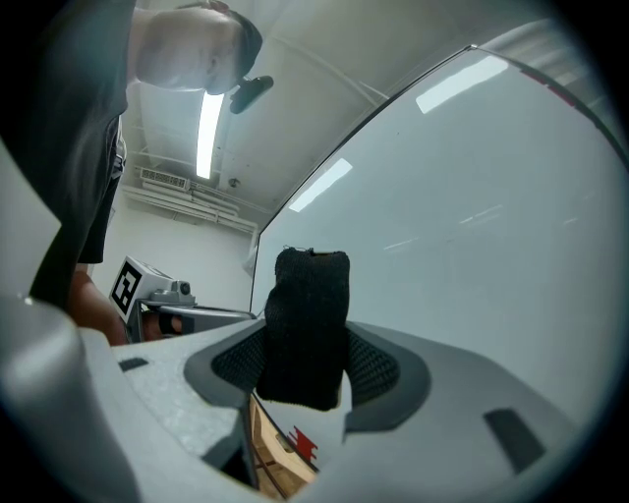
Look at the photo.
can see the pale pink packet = no
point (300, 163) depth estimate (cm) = 203
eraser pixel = (310, 295)
